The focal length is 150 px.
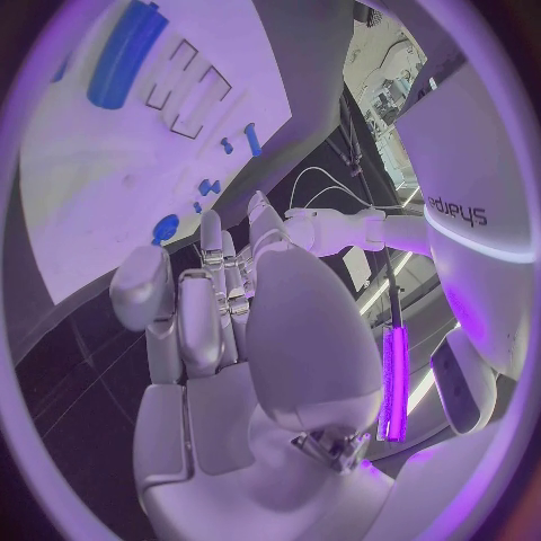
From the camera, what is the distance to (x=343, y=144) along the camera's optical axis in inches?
24.43

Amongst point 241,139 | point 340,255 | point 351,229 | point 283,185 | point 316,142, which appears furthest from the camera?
point 340,255

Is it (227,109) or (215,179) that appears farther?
(215,179)

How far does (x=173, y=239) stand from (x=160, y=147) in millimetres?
272

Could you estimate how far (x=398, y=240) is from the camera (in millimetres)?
358

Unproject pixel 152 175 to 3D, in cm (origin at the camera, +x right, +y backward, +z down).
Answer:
(-15.1, -15.4, -10.1)

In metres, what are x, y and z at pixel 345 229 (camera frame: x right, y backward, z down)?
(0.225, -0.387, -0.091)

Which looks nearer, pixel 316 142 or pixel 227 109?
pixel 227 109

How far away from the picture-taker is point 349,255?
1.079 m

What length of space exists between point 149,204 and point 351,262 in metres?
1.246

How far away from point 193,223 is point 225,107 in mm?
295

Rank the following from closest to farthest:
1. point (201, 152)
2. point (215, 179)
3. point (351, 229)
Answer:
point (201, 152) < point (215, 179) < point (351, 229)

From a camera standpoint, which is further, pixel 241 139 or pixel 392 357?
pixel 392 357

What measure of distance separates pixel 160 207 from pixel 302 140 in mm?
460

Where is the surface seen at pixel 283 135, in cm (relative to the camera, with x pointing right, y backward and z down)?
(4.6, -32.8, -27.4)

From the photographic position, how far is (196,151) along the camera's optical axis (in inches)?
7.22

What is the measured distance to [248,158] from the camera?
1.038 ft

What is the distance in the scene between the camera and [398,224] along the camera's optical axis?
354mm

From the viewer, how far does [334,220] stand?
0.372 meters

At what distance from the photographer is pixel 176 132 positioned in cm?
11.6

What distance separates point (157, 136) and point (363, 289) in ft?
4.654

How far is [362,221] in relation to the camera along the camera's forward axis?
0.411m

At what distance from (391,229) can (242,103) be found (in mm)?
485
